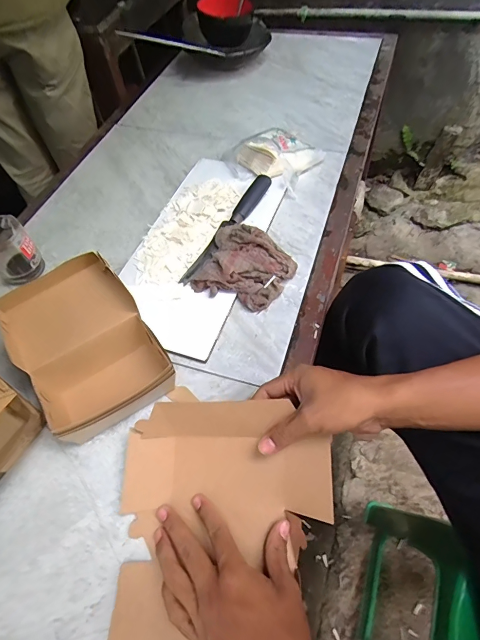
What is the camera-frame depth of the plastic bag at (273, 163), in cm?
69.6
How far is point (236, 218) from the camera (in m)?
0.596
